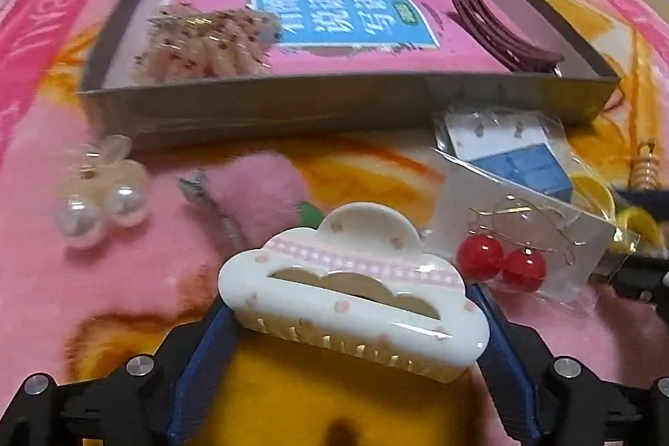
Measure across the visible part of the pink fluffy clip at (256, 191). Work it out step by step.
Physical span: about 3.2 cm
Edges: (214, 215), (297, 170)
Span in pixels = sqrt((297 - 214)^2 + (215 - 170)^2) = 94 px
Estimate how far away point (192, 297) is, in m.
0.125
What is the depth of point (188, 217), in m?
0.146
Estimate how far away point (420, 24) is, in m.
0.254
